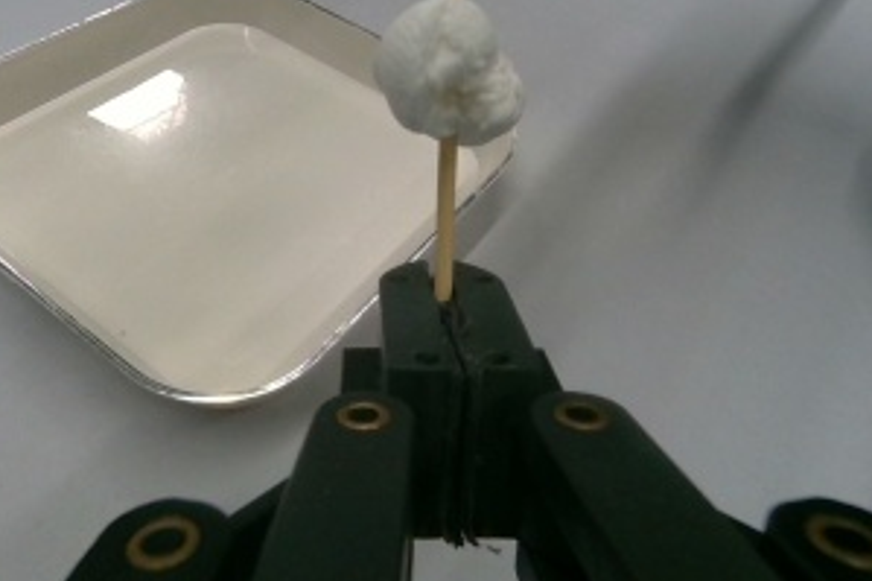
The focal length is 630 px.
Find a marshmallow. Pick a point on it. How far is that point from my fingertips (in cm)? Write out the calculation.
Where the fingertips would meet: at (428, 314), depth ≈ 11.2 cm
Marshmallow: at (444, 77), depth ≈ 9.0 cm
Ahead = object depth − fingertip depth = 9.0 − 11.2 = -2.2 cm
Right of the fingertips ≈ 0.0 cm
Down from the fingertips ≈ -3.5 cm
Distance = √(ahead² + right² + down²) = √((-2.2)² + 0.0² + (-3.5)²) = 4.1 cm
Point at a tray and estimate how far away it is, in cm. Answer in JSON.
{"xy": [176, 164], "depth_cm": 20.4}
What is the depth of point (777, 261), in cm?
20.9
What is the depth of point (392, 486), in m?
0.06
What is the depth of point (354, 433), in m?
0.07
